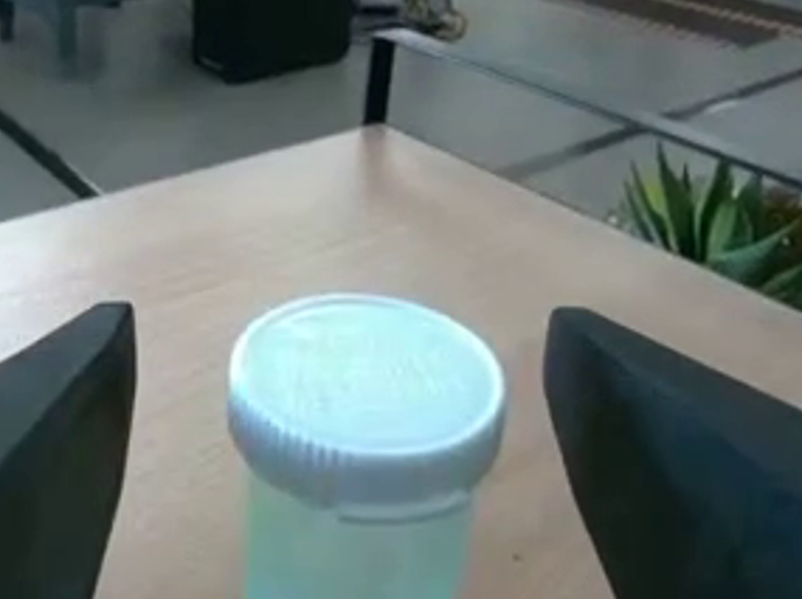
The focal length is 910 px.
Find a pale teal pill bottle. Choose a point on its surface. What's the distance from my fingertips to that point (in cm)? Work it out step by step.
Where the fingertips would meet: pixel (360, 352), depth: about 11.0 cm
Pale teal pill bottle: pixel (367, 392), depth: about 8.5 cm
Forward = object depth - fingertip depth = 8.5 - 11.0 = -2.5 cm
Right of the fingertips: about -0.2 cm
Down from the fingertips: about 0.0 cm
Distance = sqrt(forward^2 + right^2 + down^2) = sqrt((-2.5)^2 + (-0.2)^2 + 0.0^2) = 2.5 cm
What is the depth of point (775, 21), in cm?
406.4
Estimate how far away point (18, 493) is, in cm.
6.8
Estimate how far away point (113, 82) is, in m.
3.035
